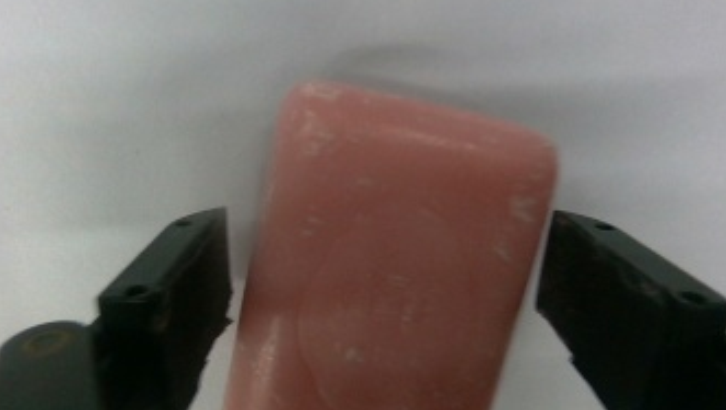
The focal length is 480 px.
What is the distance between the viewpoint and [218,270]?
86mm

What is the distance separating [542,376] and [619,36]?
8.7 centimetres

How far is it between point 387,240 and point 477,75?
51 millimetres

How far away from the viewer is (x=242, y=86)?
109 mm

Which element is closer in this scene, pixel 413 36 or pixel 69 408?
pixel 69 408

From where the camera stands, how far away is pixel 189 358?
0.235 feet

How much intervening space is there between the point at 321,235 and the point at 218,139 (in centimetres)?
4.1

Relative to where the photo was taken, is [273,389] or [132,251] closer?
[273,389]

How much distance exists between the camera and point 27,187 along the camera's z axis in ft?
0.346

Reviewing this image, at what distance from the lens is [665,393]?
6.8 centimetres

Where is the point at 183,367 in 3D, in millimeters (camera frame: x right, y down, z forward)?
(-27, 24, 69)

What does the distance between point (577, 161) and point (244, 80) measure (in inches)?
3.26

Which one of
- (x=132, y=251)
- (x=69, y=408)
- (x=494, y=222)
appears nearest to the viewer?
(x=69, y=408)

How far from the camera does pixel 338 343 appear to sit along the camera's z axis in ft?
0.293

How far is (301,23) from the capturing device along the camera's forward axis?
0.108 metres

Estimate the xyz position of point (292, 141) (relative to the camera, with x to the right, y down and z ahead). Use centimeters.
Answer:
(-1.3, -1.1, 8.5)

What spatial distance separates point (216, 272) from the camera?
3.36 inches

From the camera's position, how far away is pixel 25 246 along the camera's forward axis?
0.107 metres

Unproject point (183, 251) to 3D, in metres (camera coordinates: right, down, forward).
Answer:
(-0.029, 0.007, 0.074)

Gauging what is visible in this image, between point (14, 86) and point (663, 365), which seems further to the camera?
point (14, 86)

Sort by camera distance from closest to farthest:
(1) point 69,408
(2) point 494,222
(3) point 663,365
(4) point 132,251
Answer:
(1) point 69,408
(3) point 663,365
(2) point 494,222
(4) point 132,251

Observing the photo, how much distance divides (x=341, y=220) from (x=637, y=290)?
48mm

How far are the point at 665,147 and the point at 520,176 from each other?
0.193 ft
